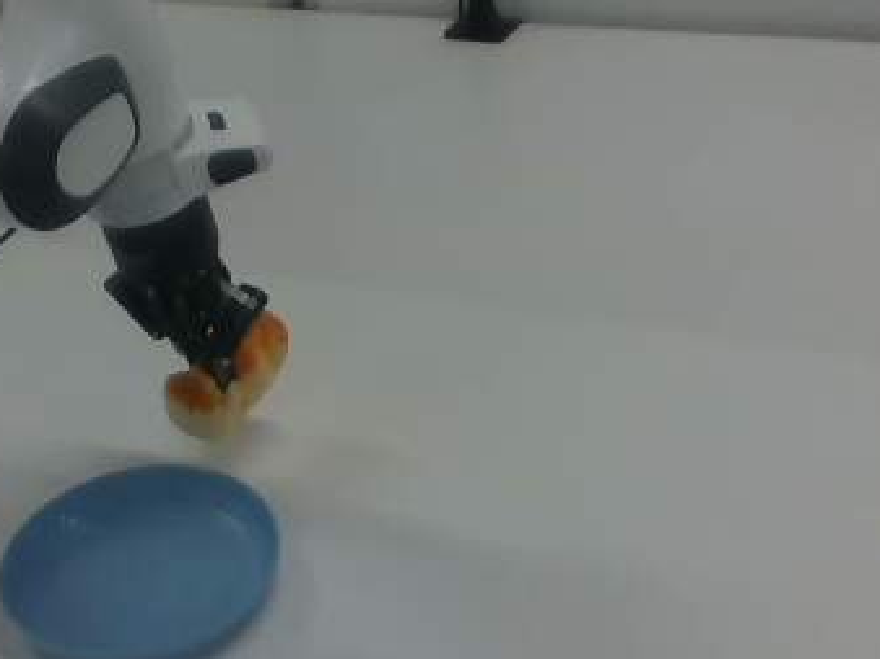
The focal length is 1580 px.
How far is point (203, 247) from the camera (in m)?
1.05
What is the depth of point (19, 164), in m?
0.88
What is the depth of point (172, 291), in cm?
109.4
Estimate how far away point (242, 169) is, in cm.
101.7
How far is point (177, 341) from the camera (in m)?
1.13
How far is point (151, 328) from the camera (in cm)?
114.0
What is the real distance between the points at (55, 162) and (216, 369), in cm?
29.0
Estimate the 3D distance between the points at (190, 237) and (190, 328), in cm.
8.6
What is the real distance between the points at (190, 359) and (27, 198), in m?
0.28
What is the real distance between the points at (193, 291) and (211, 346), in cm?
5.3
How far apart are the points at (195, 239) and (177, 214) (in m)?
0.02
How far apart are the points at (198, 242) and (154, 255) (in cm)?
3.2
